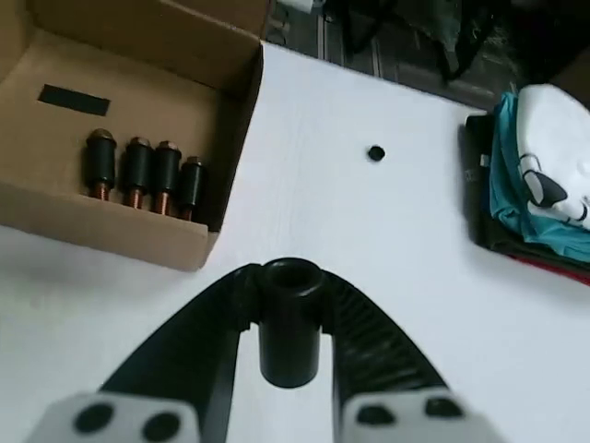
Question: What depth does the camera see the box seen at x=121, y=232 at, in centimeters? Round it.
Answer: 26 centimeters

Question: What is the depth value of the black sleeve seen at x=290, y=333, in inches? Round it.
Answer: 5 inches

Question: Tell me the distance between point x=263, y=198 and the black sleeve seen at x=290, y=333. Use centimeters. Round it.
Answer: 23 centimeters

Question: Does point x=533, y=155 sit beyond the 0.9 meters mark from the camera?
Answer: no

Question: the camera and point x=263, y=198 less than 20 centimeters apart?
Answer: no

